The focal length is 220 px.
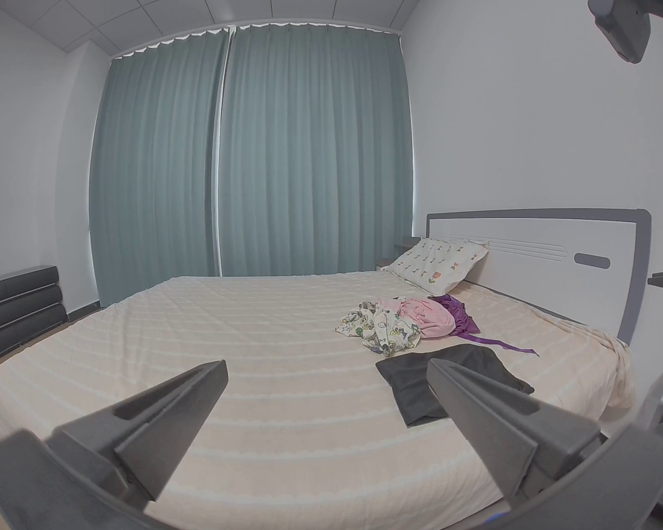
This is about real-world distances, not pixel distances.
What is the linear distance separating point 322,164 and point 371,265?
102.2 centimetres

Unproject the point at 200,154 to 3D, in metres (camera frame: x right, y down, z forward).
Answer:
(-1.153, -0.972, 1.606)

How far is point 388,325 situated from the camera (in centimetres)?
67.2

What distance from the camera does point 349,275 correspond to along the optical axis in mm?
1581

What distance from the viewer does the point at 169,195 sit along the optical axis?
1.626m

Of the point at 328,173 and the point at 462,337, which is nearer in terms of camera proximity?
the point at 462,337

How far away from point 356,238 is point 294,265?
0.605 m

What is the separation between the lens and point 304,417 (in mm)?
379

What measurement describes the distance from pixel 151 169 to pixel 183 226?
0.666 metres

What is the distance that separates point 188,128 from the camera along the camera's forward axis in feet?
5.061

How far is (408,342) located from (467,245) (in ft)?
2.753

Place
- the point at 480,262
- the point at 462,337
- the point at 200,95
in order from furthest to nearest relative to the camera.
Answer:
the point at 200,95
the point at 480,262
the point at 462,337

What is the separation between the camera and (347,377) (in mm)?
504

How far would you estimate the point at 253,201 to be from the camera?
5.798ft

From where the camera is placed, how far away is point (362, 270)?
2.038 m

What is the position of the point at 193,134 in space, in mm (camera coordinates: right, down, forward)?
(-1238, -1164, 1561)

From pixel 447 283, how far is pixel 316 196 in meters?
1.271

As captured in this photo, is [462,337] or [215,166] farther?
[215,166]

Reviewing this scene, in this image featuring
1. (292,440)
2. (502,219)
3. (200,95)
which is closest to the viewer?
(292,440)

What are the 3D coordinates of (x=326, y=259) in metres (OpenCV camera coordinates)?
(-0.045, -0.053, 1.950)

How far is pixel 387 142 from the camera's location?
1.835 meters

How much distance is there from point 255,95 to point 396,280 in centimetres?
197.2

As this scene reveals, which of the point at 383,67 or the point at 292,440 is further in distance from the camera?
the point at 383,67
